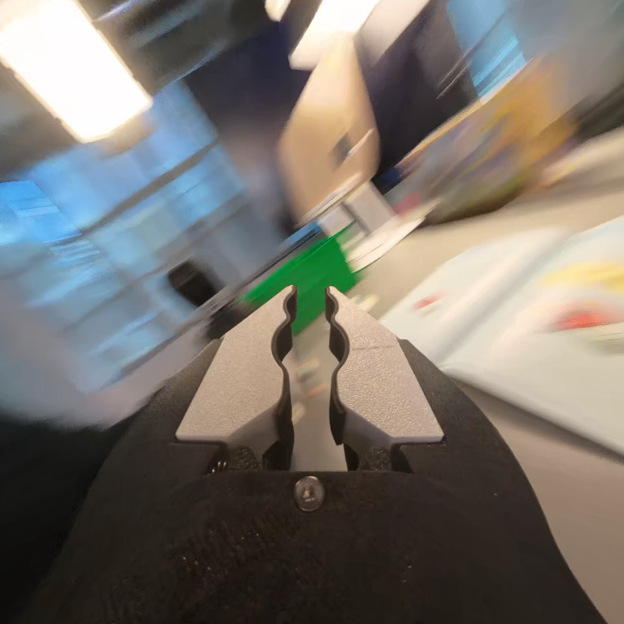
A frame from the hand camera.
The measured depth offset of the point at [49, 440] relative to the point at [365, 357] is 0.167 metres.
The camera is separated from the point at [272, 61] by 1.446 metres.
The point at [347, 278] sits 0.517 metres from the camera.
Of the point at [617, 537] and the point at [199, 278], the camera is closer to the point at [617, 537].
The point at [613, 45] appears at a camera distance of 2.899 metres.
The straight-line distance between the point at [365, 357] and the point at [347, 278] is 0.441 metres.
